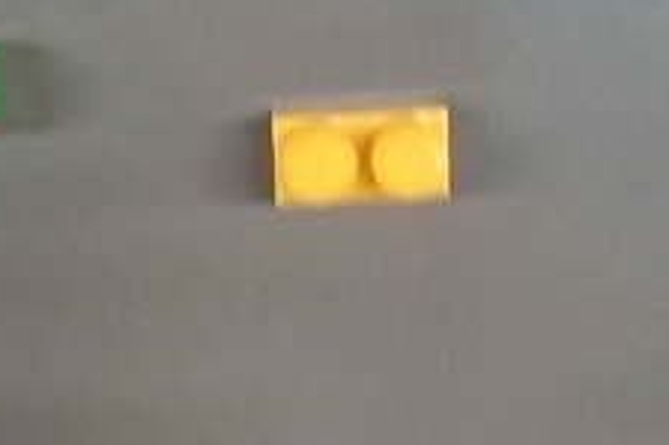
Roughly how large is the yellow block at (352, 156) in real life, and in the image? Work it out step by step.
Real size ≈ 5.9 cm
Opposite edges: (276, 160), (446, 152)
Size in the image = √((446 - 276)² + (160 - 152)²) = 170 px
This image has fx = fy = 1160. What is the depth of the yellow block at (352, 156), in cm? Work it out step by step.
Distance = focal length × real size / size in the image = 1160 × 5.9 / 170 = 40.3 cm
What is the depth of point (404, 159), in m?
0.403
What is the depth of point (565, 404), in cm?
47.5
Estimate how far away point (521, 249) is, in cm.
45.7
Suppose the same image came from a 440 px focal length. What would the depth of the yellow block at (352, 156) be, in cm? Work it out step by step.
Distance = focal length × real size / size in the image = 440 × 5.9 / 170 = 15.3 cm
